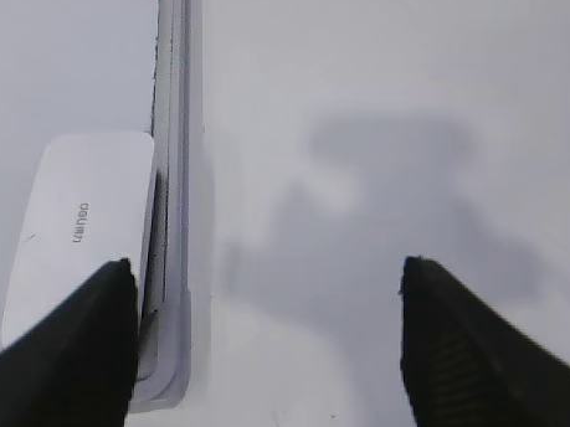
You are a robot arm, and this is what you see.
- How much more depth does point column 24, row 138 have than point column 398, row 324? Tell me briefly.
- Approximately 2.2 in.
- How much more depth does point column 558, row 5 have than point column 544, row 273? Tell me briefly.
- Approximately 4.4 in.
- So how far is point column 81, row 176 from point column 398, row 324? Answer in a sentence.
- I'd say 7.2 in.
- Find the distance between point column 4, row 227 and the camera. Tell me briefly.
- Estimated at 13.5 in.
- Give the 3D distance separating point column 4, row 227 and point column 414, row 253. Answer in a sentence.
- I'd say 9.0 in.
- Please tell me the depth of point column 81, row 176 as seen from the camera. Answer in a sentence.
- I'd estimate 12.7 in.
